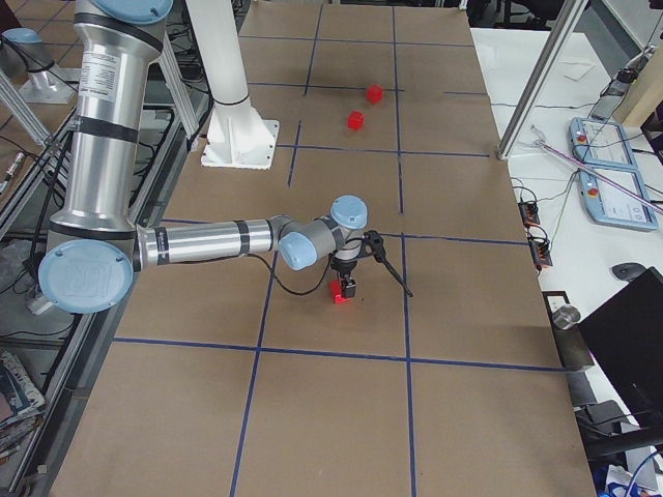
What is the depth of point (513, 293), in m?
1.12
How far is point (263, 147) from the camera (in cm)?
144.9
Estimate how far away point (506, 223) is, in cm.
126.7
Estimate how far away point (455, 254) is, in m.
1.20
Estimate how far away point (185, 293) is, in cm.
112.0
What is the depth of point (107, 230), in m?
0.56
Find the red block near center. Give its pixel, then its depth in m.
(355, 119), 1.518 m
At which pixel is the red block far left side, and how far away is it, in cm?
(374, 92), 162.1 cm
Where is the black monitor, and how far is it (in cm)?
(625, 337), 85.9 cm
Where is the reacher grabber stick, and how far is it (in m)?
(541, 142), 1.641 m
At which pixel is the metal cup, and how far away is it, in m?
(565, 317), 1.085 m
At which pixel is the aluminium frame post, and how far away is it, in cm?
(570, 18), 101.9 cm
